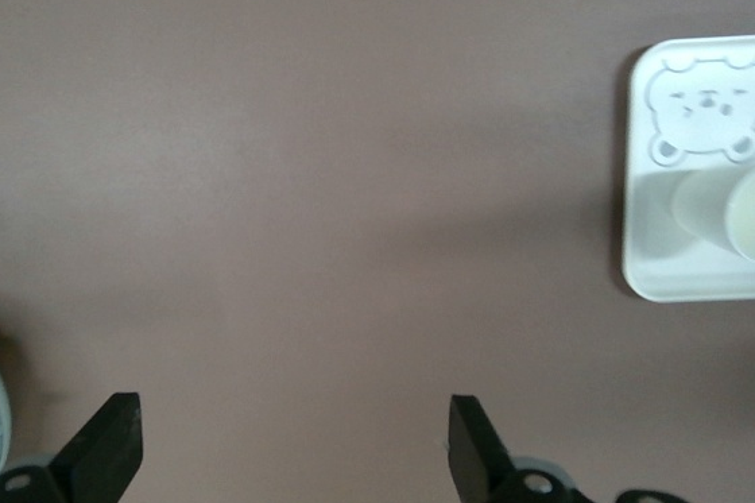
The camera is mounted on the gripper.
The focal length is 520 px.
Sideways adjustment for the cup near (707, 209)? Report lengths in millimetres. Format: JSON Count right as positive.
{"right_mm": 299}

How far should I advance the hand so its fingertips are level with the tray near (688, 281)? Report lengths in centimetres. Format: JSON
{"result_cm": 29.5}

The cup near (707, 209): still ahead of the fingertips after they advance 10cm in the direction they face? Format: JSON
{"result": true}

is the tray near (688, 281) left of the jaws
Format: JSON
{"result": false}

